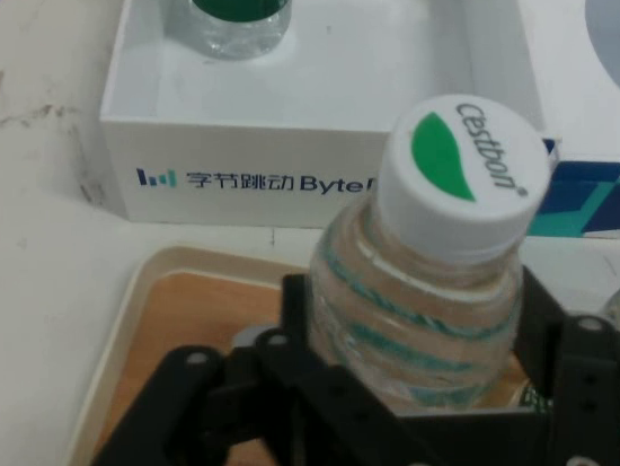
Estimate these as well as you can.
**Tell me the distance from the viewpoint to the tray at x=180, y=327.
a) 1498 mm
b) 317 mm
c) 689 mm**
b)

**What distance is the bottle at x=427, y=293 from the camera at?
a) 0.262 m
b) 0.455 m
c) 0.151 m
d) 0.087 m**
c)

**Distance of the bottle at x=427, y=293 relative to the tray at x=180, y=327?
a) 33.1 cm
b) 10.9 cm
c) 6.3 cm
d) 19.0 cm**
d)

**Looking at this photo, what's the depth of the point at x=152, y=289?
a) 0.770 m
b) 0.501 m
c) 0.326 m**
c)

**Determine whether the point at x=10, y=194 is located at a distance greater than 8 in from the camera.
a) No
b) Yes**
b)

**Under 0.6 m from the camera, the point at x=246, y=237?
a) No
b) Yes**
b)

